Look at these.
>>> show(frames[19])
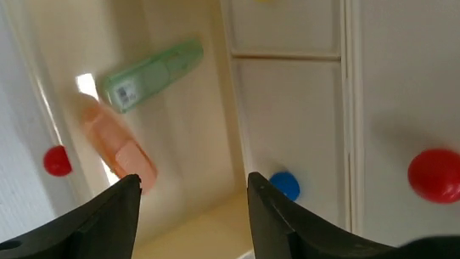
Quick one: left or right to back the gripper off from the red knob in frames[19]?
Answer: left
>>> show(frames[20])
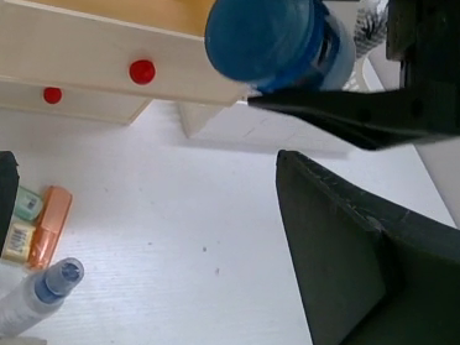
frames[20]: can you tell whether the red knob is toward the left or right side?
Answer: left
